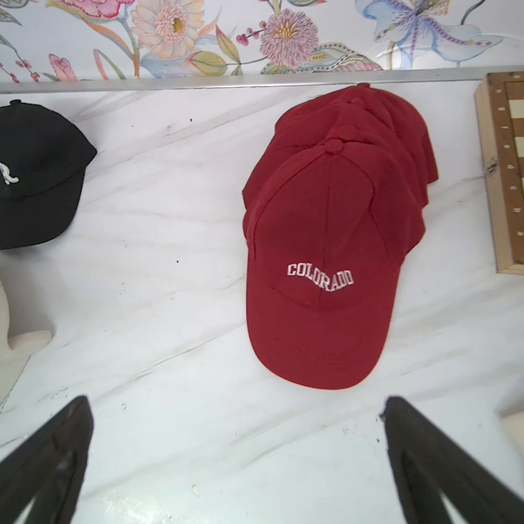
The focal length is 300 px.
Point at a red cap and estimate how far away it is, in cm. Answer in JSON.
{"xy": [333, 223], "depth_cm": 25.8}
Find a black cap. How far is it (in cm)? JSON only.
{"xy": [40, 151], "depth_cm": 44.2}
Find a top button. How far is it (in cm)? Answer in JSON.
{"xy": [333, 145], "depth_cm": 26.3}
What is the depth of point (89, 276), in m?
0.43
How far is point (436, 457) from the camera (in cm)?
7.2
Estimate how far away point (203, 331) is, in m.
0.38
